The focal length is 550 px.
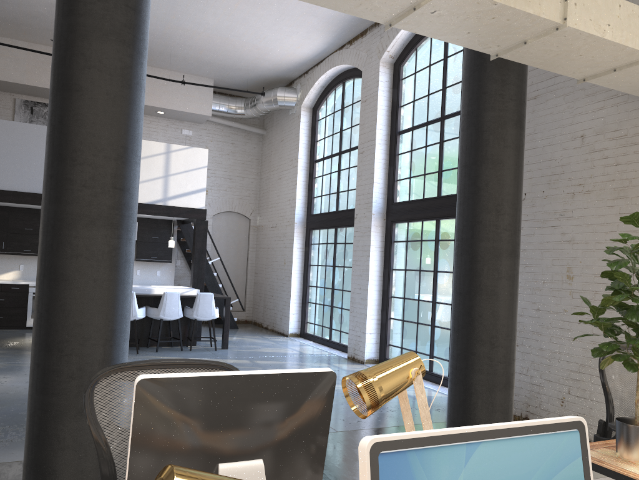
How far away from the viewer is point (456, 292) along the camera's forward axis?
4.57 m

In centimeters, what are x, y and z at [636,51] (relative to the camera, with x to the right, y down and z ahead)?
(211, -131, 368)

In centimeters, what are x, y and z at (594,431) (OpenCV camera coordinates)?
(245, 163, 493)

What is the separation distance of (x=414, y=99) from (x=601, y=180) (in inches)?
151

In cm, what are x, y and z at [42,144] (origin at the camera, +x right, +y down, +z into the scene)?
(-447, -169, 894)

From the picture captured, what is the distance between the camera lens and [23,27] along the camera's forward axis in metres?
9.84

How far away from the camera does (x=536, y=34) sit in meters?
3.50

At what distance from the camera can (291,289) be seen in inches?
444

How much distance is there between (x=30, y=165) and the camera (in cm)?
886

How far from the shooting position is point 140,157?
3.35 meters

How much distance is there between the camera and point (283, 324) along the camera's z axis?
37.8 ft

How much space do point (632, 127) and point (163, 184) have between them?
24.2 ft

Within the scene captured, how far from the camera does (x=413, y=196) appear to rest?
820 cm

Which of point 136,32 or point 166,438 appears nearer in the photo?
point 166,438

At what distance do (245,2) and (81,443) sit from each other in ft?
23.8

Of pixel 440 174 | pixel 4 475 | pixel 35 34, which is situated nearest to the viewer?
pixel 4 475

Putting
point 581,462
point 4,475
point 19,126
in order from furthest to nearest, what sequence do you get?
point 19,126
point 4,475
point 581,462

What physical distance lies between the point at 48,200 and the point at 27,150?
6.69m

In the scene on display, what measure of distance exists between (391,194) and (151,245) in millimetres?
5571

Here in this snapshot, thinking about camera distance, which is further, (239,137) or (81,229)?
(239,137)

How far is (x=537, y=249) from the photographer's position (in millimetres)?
5640

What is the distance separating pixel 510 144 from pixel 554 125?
4.76ft

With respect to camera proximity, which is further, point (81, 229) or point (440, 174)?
point (440, 174)
